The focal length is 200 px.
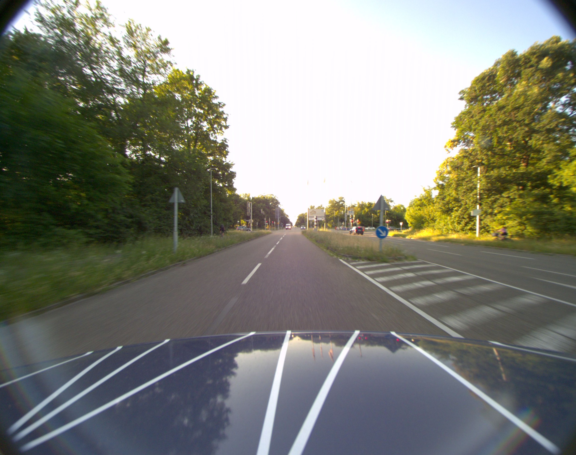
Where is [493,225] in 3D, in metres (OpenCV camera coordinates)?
(23.22, -0.46, 23.00)

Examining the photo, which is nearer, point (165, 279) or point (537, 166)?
point (165, 279)

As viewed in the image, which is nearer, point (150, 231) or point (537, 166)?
point (150, 231)

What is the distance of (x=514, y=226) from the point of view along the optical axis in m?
20.3

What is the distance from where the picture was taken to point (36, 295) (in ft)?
13.1

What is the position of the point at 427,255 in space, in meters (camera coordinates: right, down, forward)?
(7.92, 1.47, 11.59)

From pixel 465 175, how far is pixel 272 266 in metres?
31.0

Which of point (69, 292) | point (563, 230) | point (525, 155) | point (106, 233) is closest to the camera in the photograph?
point (69, 292)

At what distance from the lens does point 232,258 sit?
11.0 metres

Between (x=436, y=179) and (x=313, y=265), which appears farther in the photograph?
(x=436, y=179)

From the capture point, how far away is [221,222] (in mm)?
29167

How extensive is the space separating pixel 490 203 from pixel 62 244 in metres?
35.4

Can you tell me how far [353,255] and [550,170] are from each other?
27.6m

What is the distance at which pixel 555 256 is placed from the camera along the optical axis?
12431 millimetres

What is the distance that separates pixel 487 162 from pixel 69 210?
130 feet

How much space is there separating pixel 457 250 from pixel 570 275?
7861mm

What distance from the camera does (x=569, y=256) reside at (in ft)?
39.3

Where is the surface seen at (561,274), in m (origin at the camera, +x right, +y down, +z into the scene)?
(10.16, 1.65, 7.56)

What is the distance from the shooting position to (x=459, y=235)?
84.8 ft

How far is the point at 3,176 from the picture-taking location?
25.2ft

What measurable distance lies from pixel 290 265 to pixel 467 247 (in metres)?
17.5

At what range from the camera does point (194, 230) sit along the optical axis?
22.1 m

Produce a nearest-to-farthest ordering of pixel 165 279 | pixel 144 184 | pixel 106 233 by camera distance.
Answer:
pixel 165 279
pixel 106 233
pixel 144 184
